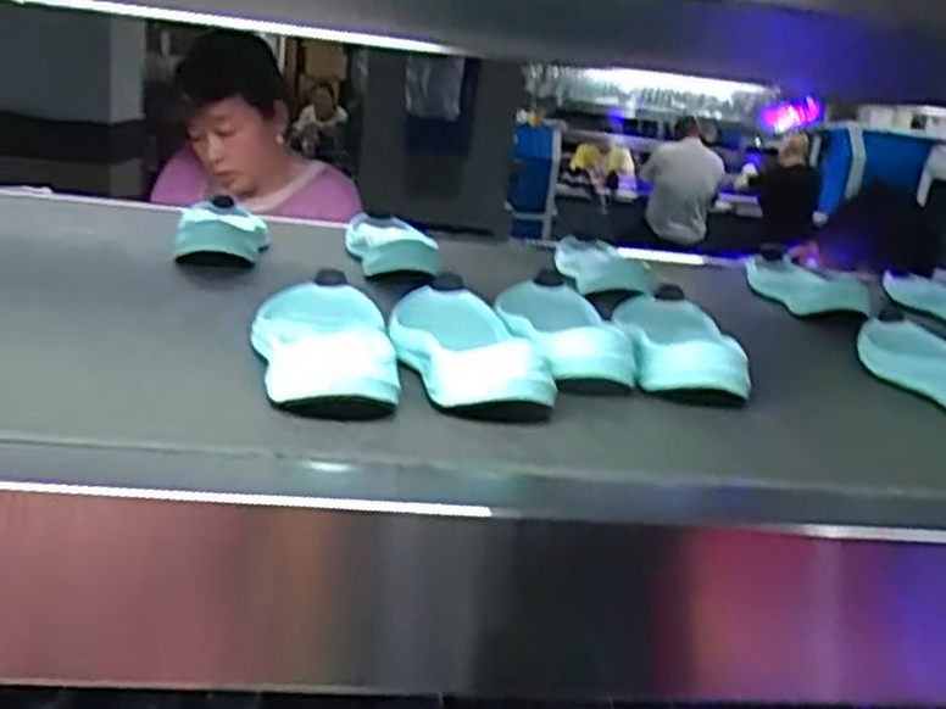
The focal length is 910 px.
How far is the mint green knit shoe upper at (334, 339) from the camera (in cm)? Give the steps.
Edge pixels: (252, 347), (394, 347)
Actual size ~ 9.1 cm
Size in the image = 394 - 252 = 142 px
Depth = focal length * actual size / size in the image = 910 * 9.1 / 142 = 58.3 cm
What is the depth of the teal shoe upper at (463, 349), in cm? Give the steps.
Edge pixels: (410, 291), (549, 411)
Actual size ~ 12.3 cm
Size in the image = sqrt((549 - 410)**2 + (411 - 291)**2) = 184 px
Depth = focal length * actual size / size in the image = 910 * 12.3 / 184 = 60.8 cm
